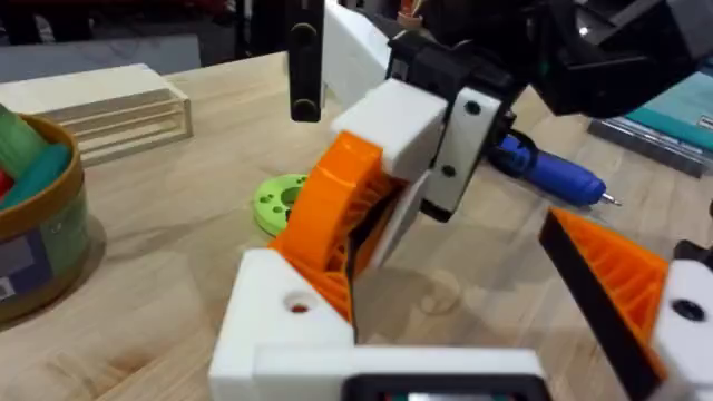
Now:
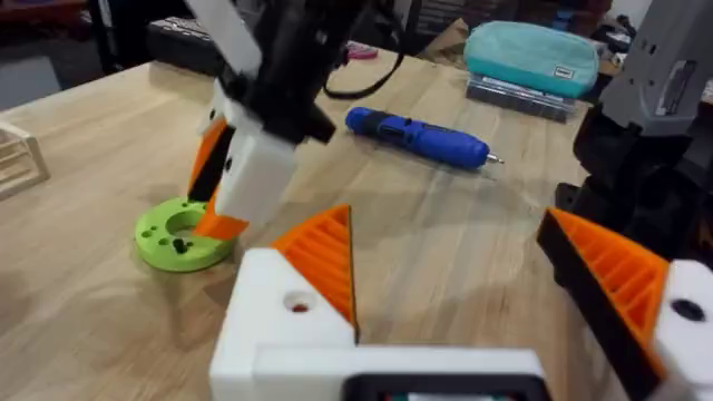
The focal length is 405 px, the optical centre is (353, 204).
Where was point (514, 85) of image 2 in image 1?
[645, 127]
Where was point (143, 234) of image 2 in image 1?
[260, 199]
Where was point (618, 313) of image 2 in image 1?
on the gripper
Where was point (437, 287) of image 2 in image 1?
[524, 314]
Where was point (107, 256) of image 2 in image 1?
[228, 212]
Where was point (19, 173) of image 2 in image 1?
[170, 127]
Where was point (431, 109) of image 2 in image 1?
[547, 137]
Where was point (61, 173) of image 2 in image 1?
[202, 134]
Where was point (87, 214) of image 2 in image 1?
[217, 173]
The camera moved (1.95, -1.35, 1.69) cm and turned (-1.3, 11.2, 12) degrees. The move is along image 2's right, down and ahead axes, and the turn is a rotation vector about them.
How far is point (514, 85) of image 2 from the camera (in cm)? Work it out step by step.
In image 1: (645, 127)
Lens distortion: small
Corrected for the turn = (645, 127) rotated by (1.3, -11.2, -12) degrees = (520, 80)
Parallax in x = 520 - 514 = 6 px, too small to triangulate
Estimated depth ≈ 77.1 cm
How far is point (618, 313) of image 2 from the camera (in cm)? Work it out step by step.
In image 1: it moves with the camera, so can't triangulate
Estimated depth ≈ 12.1 cm
